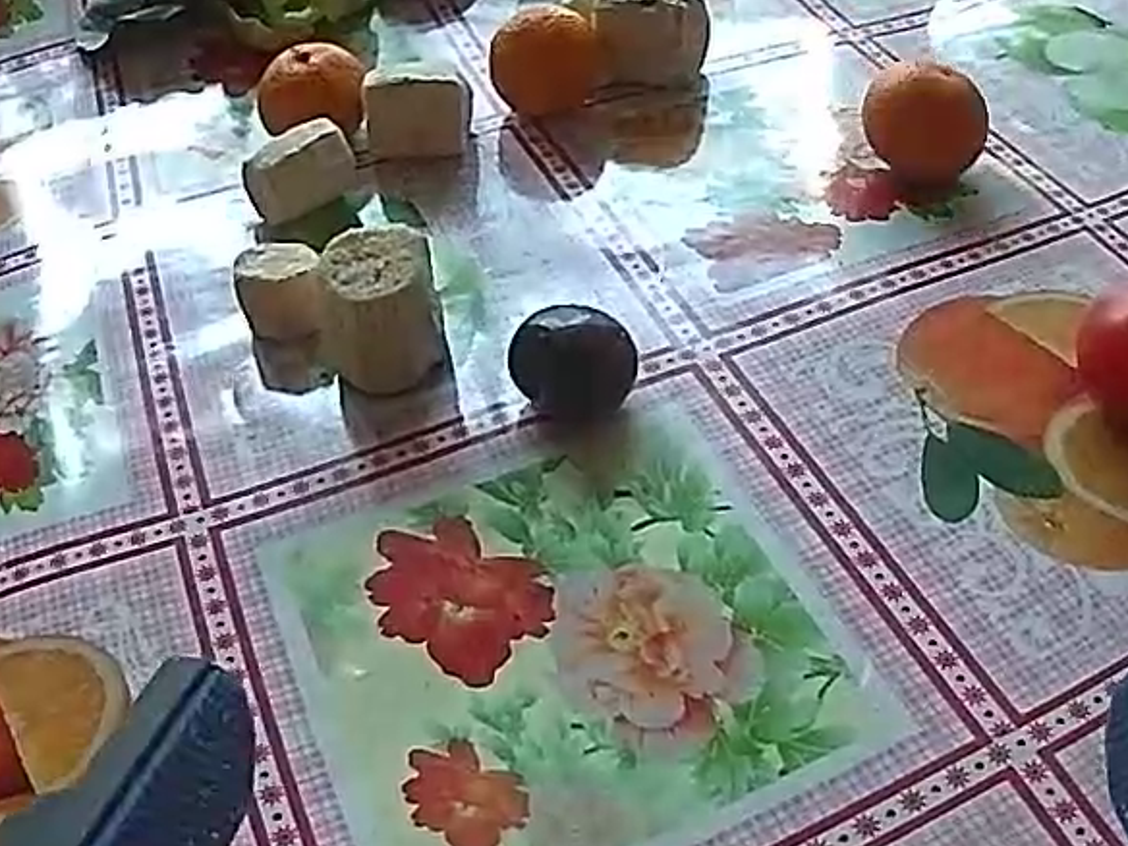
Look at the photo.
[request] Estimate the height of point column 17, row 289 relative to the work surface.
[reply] Its height is 0.0 centimeters.
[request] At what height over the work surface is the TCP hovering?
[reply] The tips are 7.7 centimeters up.
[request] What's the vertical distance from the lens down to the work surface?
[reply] It's 19.0 centimeters up.
